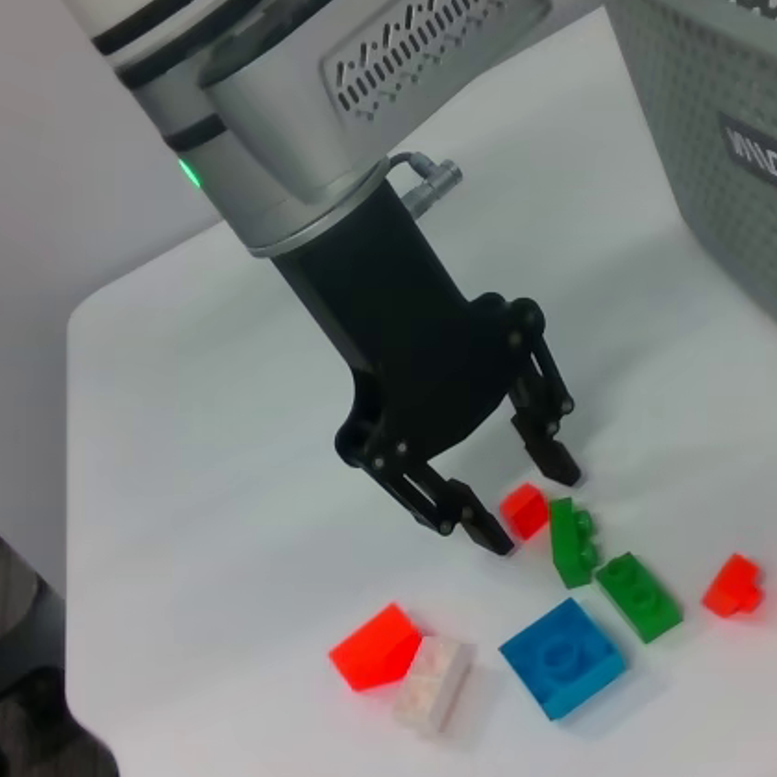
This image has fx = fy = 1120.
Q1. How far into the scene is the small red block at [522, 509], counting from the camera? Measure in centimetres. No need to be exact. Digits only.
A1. 43

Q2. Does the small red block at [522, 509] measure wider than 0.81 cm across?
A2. yes

